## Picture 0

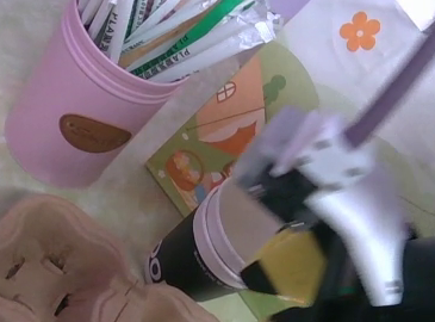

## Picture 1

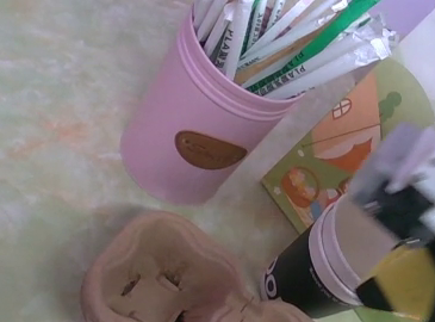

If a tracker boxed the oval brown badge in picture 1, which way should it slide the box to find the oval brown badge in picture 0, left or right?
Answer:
Left.
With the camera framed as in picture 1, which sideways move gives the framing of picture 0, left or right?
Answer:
Right.
